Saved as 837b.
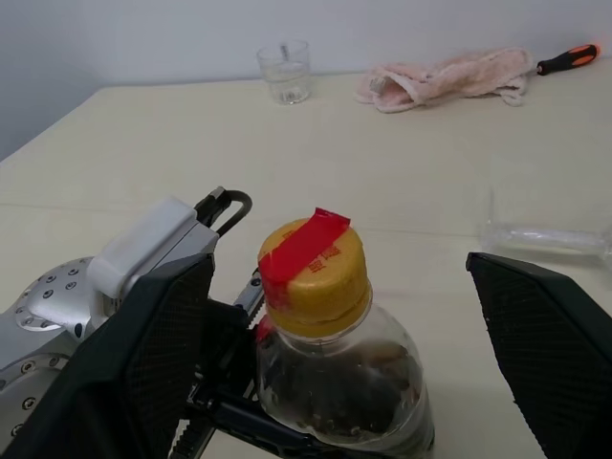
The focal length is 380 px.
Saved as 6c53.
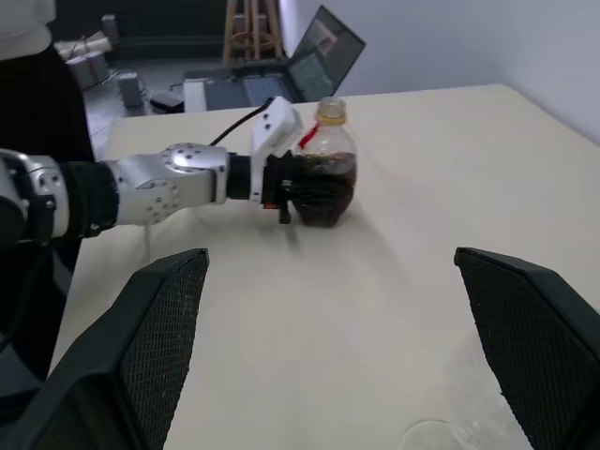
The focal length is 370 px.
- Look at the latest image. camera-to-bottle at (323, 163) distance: 39cm
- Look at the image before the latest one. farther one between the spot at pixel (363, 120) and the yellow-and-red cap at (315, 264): the spot at pixel (363, 120)
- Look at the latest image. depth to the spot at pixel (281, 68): 109cm
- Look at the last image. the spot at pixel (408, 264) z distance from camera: 41cm
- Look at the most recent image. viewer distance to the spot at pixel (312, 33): 99cm
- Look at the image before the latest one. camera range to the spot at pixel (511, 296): 8cm
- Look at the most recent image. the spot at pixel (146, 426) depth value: 6cm
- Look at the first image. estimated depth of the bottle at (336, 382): 11cm
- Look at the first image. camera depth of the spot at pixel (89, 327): 17cm
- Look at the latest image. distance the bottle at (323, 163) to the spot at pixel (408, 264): 15cm
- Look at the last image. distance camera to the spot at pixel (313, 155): 39cm
